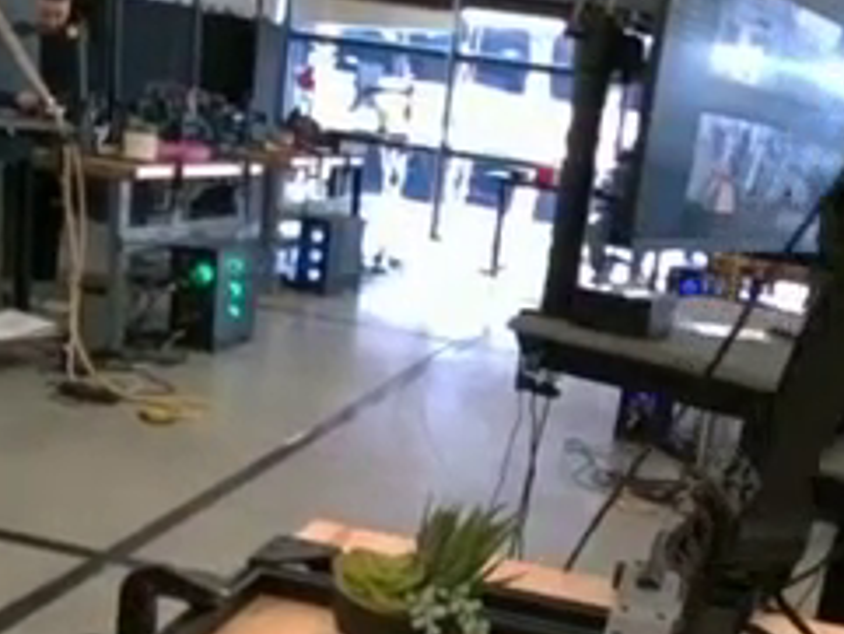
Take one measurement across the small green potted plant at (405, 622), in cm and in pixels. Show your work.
Actual span ≈ 10.6 cm
Endpoints: (335, 614), (484, 633)
Span in the image = √((484 − 335)² + (633 − 614)²) = 150 px
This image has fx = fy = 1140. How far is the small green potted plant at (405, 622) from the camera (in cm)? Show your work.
Depth = focal length × actual span ÷ span in the image = 1140 × 10.6 ÷ 150 = 80.6 cm
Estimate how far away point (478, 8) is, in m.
5.419
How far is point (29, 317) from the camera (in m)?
4.432
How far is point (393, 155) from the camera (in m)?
5.560
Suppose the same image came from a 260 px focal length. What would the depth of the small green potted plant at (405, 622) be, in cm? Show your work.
Depth = focal length × actual span ÷ span in the image = 260 × 10.6 ÷ 150 = 18.4 cm
